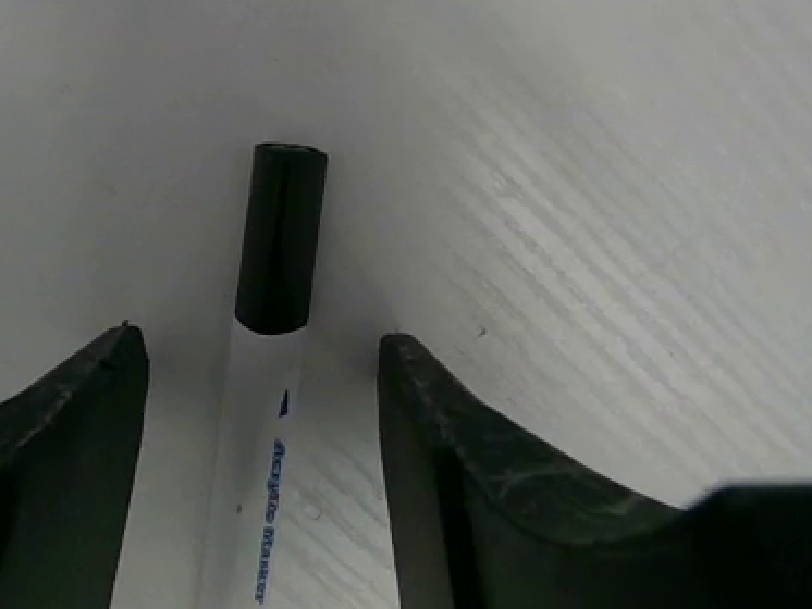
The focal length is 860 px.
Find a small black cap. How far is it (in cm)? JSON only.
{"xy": [273, 281], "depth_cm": 14.0}
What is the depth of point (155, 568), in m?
0.162
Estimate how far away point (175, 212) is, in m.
0.147
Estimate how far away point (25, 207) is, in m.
0.148
